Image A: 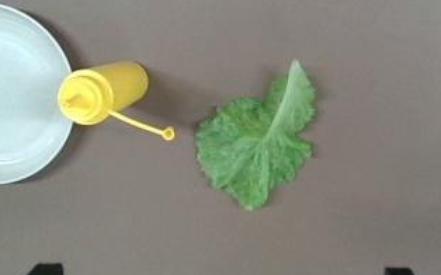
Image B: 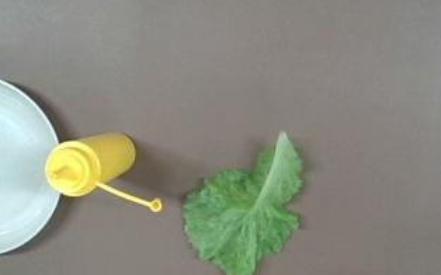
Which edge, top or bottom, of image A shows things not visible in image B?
Bottom.

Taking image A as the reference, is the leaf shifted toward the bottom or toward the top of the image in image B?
Toward the bottom.

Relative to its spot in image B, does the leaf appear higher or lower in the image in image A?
Higher.

